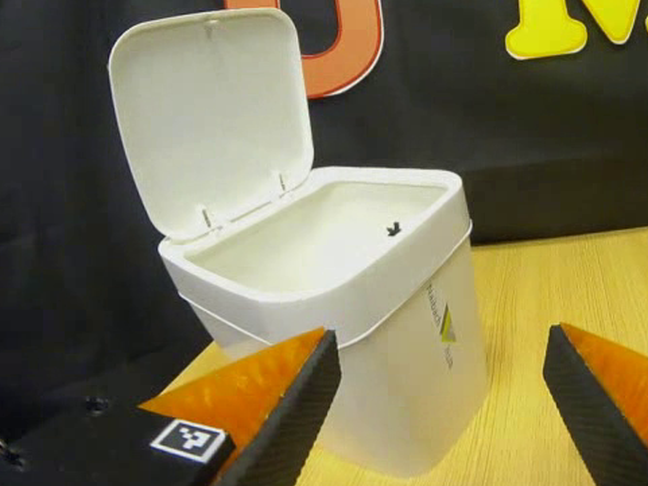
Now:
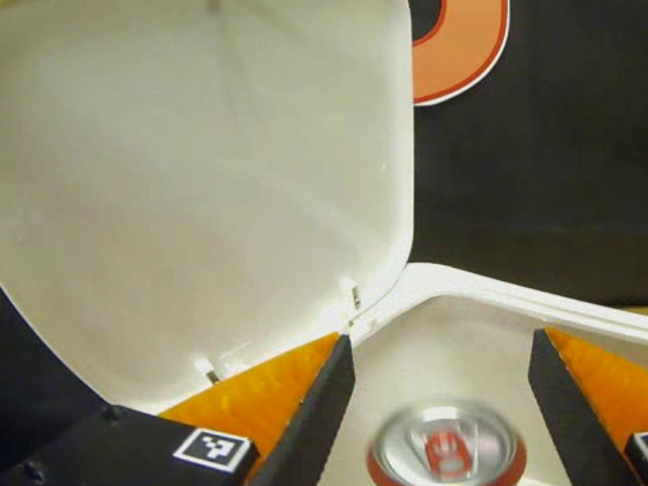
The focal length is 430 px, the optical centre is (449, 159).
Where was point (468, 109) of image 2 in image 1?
[365, 93]
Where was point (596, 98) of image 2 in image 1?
[446, 74]
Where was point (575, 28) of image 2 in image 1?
[426, 29]
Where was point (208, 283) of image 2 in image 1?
[211, 160]
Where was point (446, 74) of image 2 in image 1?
[345, 72]
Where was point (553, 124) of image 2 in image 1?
[420, 95]
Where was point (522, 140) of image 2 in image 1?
[402, 108]
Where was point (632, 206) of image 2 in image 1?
[488, 146]
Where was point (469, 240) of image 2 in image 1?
hidden
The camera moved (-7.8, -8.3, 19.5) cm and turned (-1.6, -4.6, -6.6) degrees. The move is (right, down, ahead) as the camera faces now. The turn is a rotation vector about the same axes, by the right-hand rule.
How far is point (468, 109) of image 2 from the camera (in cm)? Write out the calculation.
In image 1: (365, 93)
Lens distortion: too large to triangulate
Depth ≈ 41.4 cm
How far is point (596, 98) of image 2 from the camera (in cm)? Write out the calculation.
In image 1: (446, 74)
Lens distortion: too large to triangulate
Depth ≈ 38.3 cm
